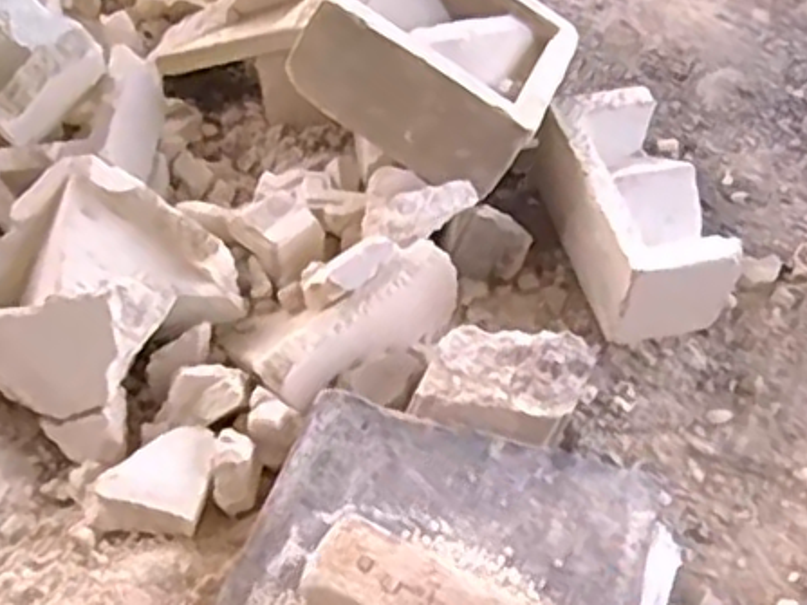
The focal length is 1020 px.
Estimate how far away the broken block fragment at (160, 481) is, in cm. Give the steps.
Edges: (91, 486), (209, 485)
True span ≈ 8.1 cm
Span in pixels = √((209 − 91)² + (486 − 485)²) = 118 px
Distance from the camera = focal length × true span / span in pixels = 1020 × 8.1 / 118 = 70.0 cm
